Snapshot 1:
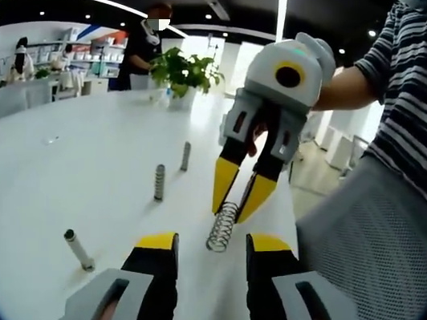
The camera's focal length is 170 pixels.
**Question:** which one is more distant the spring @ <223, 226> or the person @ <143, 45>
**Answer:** The person

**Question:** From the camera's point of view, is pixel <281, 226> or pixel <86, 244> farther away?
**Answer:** Pixel <281, 226>

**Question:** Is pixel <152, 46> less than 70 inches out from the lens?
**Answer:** Yes

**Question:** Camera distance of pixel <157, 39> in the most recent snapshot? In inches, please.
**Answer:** 45.0 inches

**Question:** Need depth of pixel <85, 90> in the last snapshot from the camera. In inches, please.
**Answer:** 79.4 inches

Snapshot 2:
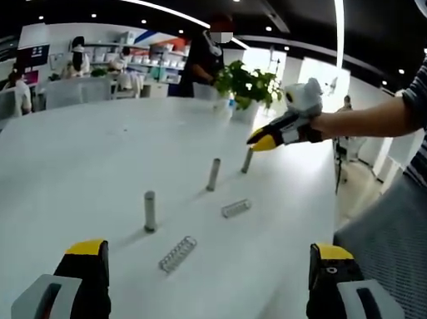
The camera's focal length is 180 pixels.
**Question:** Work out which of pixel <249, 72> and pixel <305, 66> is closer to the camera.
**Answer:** Pixel <249, 72>

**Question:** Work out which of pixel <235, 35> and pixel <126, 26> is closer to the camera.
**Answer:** Pixel <126, 26>

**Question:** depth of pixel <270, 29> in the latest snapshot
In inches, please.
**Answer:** 151.2 inches

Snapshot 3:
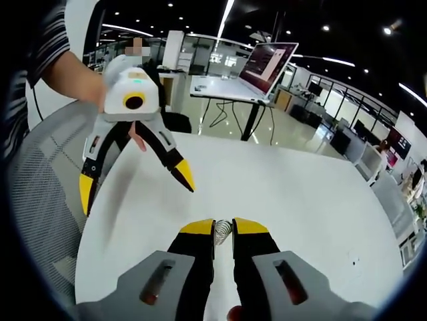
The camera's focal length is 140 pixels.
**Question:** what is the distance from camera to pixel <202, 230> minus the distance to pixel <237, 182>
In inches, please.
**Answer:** -9.1 inches

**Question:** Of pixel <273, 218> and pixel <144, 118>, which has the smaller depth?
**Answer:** Pixel <144, 118>

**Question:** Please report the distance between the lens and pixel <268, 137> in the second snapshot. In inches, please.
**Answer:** 13.1 inches

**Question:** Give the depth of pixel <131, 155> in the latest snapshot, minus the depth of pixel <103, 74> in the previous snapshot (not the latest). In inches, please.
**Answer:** -87.4 inches

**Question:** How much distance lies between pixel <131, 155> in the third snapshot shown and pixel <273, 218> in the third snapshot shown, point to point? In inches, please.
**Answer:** 14.3 inches

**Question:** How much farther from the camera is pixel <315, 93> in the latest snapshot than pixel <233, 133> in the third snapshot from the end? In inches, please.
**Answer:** 134.6 inches

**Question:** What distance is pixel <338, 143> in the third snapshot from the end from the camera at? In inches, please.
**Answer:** 124.3 inches

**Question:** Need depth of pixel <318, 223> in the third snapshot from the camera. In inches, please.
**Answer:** 10.2 inches

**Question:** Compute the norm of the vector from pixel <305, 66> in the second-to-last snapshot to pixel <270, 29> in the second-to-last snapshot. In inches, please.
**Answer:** 57.8 inches

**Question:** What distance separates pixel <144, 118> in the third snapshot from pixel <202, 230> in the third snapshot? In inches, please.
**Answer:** 6.4 inches

